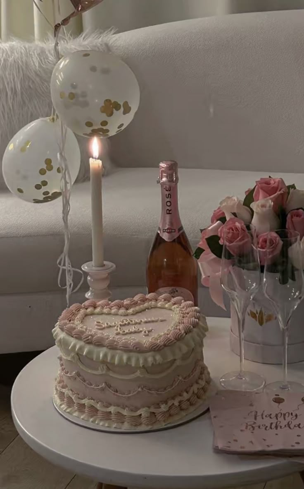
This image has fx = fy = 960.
front-most of the champagne bottle, the champagne flute @ (240, 298): The champagne flute.
farther target (the white candle, the cake plate): The white candle.
distance between the champagne bottle @ (172, 245) and the cake plate @ (142, 430): 0.43 m.
